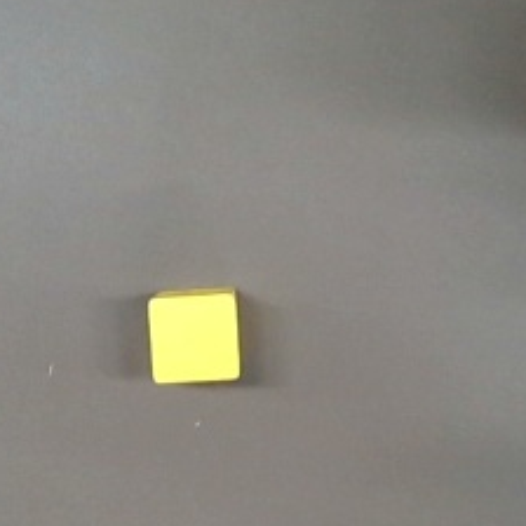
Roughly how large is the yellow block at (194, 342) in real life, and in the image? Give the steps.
Real size ≈ 5.1 cm
Edges: (191, 292), (197, 381)
Size in the image = √((197 − 191)² + (381 − 292)²) = 89 px
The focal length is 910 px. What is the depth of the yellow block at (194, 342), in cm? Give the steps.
Depth = focal length × real size ÷ size in the image = 910 × 5.1 ÷ 89 = 52.1 cm
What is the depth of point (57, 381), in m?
0.57
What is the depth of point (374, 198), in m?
0.55
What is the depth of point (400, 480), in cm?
56.9
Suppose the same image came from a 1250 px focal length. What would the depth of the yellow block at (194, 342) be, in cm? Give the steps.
Depth = focal length × real size ÷ size in the image = 1250 × 5.1 ÷ 89 = 71.6 cm
